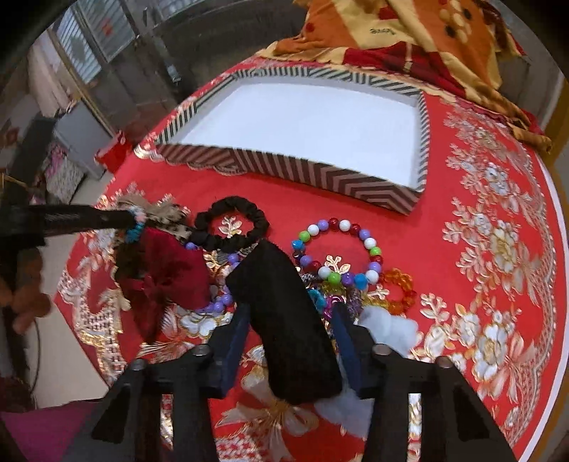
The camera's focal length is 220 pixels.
Can you measure the spot at column 405, row 250 to the spot at column 172, row 90? Use inches. Tell me briefly.

My estimate is 53.0 in.

Of the spot at column 416, row 110 and the spot at column 121, row 125, is the latter farther from the camera?

Yes

How much is the distance from the spot at column 202, row 140 to the spot at column 416, row 110? Use inches. Tell me briefly.

Straight line: 12.4 in.

From where this photo was taken, how far away is the spot at column 202, row 140? Use inches. Tell me briefly.

10.6 in from the camera.

From the camera's point of view, is the spot at column 303, row 259 more than 4.6 in away?

Yes

Looking at this photo, what's the depth of the spot at column 221, row 69? Use inches. Tell me briefly.

It's roughly 29.1 in from the lens.

distance camera the spot at column 405, row 250
Use inches. Tell me briefly.

6.6 in or so.

